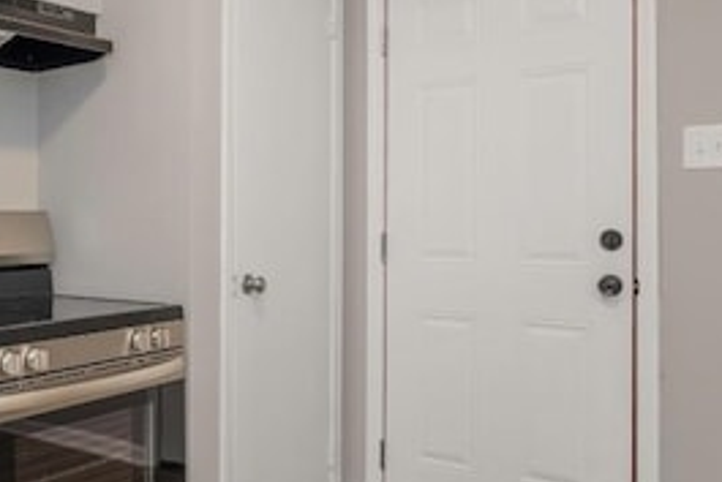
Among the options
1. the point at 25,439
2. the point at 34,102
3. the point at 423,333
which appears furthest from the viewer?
the point at 423,333

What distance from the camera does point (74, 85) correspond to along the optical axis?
8.58 ft

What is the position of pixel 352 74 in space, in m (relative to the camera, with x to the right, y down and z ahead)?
(-0.05, -0.64, 3.24)

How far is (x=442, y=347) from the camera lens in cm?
312

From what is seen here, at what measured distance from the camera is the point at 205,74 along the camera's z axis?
248cm

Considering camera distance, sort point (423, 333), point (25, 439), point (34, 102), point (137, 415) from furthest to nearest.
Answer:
point (423, 333), point (34, 102), point (137, 415), point (25, 439)

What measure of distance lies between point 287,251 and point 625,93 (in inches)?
46.1

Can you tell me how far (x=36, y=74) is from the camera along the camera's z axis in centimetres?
266

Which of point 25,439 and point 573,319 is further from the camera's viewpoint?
point 573,319

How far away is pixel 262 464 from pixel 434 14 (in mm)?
1700

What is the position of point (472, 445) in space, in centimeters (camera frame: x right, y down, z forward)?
(36, 71, 308)

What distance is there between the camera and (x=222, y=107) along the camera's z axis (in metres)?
2.56

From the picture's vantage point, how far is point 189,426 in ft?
8.06

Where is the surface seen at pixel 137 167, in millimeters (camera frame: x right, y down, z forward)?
(-701, -231, 2497)

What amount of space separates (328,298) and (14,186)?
1.24m

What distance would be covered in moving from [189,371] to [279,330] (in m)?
0.50

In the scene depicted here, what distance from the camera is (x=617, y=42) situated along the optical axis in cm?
282

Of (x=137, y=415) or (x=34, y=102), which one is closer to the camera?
(x=137, y=415)

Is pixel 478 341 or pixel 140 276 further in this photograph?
pixel 478 341

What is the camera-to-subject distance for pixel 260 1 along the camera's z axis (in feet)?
9.02

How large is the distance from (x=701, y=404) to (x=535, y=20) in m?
1.29

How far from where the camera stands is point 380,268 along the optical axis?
10.6 ft

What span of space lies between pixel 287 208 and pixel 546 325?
0.93 m
